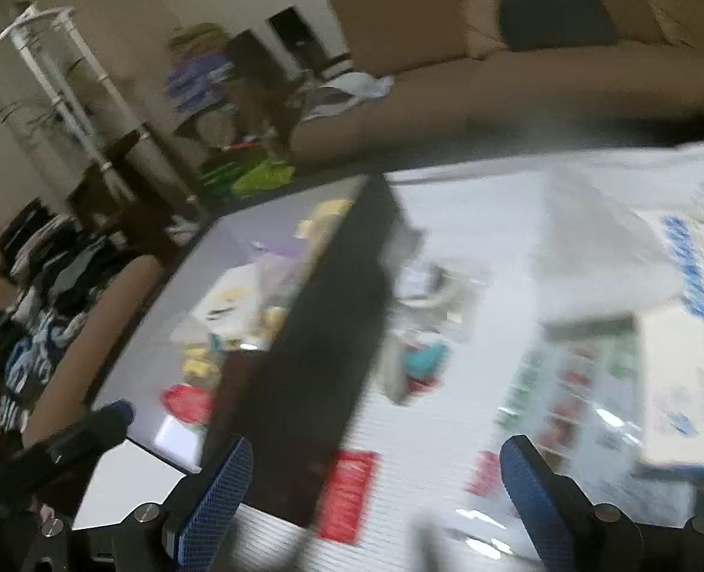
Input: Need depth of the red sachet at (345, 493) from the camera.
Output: 241 mm
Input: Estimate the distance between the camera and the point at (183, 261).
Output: 460 mm
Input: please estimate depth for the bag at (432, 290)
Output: 313 mm
